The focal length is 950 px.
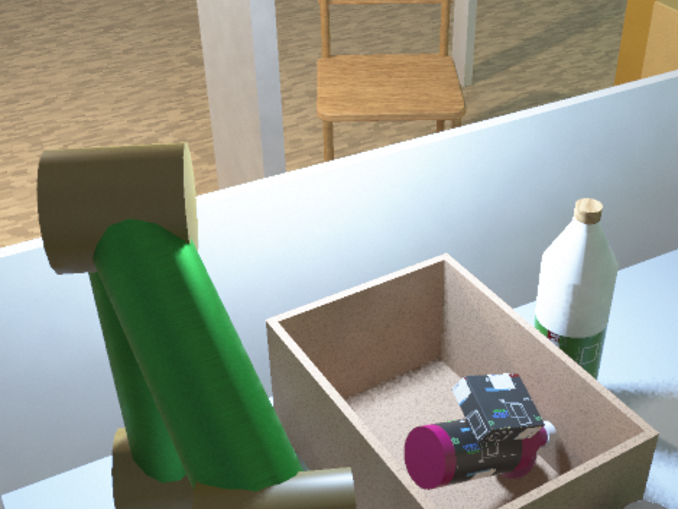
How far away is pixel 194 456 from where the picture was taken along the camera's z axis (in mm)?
681

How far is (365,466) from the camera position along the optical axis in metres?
0.989

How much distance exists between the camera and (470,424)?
1.000 m

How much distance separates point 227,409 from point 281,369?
44.9 centimetres

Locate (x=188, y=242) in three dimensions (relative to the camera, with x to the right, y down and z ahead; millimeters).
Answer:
(-118, -9, 761)

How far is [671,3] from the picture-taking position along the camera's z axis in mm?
2634

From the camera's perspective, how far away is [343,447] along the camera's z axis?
1029mm

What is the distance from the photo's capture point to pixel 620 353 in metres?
1.315

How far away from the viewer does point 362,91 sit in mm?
2895

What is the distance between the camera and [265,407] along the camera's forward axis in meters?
0.703

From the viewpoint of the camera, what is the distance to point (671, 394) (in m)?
1.245

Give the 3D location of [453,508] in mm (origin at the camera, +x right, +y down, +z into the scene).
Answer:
(133, 296, 1096)

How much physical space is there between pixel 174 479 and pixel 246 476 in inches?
12.09

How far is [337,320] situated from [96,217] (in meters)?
0.478

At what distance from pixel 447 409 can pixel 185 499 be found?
406mm

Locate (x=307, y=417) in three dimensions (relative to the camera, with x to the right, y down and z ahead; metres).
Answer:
(-0.037, 0.189, 1.103)
